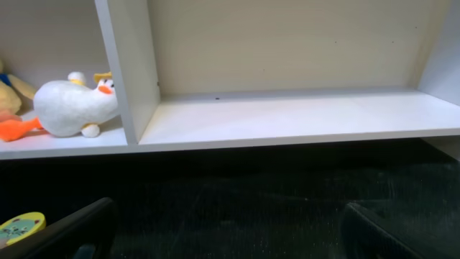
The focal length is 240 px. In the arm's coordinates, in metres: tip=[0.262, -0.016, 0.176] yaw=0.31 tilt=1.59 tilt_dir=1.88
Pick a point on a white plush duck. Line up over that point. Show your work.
White plush duck: pixel (75, 108)
Going straight down, the gripper lands: below the image
Gap right in the image ≈ -0.202 m
Gap up in the image ≈ 0.205 m
Image right, in the arm's axes = (cos(yaw), sin(yaw)) = (cos(0.31), sin(0.31)) = (0.952, 0.305)
Image up, in the arm's axes = (-sin(yaw), cos(yaw)) = (-0.305, 0.952)
Move = gap right × image right + gap up × image up = -0.202 × (0.952, 0.305) + 0.205 × (-0.305, 0.952) = (-0.255, 0.134) m
Goal = tip + move = (0.262, -0.016) + (-0.255, 0.134) = (0.007, 0.118) m
Distance to move = √((-0.255)² + 0.134²) = 0.288 m
Lined up before moving (within 0.02 m)? 0.288 ≥ 0.02, so no
